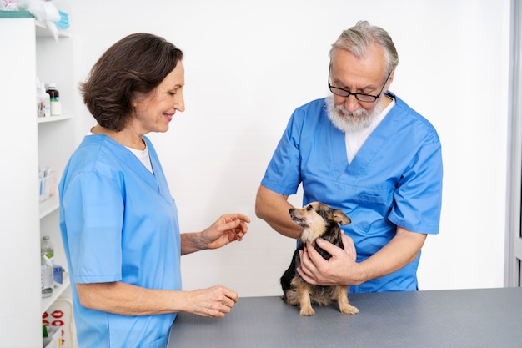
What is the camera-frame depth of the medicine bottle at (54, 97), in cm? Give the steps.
Opposite edges: (51, 83), (57, 115)
True size parallel to the image plane ~ 16.2 cm
Size in the image = sqrt((57 - 51)**2 + (115 - 83)**2) = 33 px
Focal length ~ 600 px
Distance = focal length * true size / size in the image = 600 * 16.2 / 33 = 294.5 cm
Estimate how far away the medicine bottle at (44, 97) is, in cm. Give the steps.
Opposite edges: (43, 83), (43, 117)
True size parallel to the image plane ~ 15.7 cm
Size in the image = 117 - 83 = 34 px
Distance = focal length * true size / size in the image = 600 * 15.7 / 34 = 277.1 cm
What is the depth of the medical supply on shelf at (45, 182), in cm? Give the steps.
Opposite edges: (44, 167), (44, 200)
True size parallel to the image plane ~ 16.0 cm
Size in the image = 200 - 167 = 33 px
Distance = focal length * true size / size in the image = 600 * 16.0 / 33 = 290.9 cm
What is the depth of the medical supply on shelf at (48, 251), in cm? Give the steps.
Opposite edges: (47, 235), (47, 264)
True size parallel to the image plane ~ 14.8 cm
Size in the image = 264 - 235 = 29 px
Distance = focal length * true size / size in the image = 600 * 14.8 / 29 = 306.2 cm
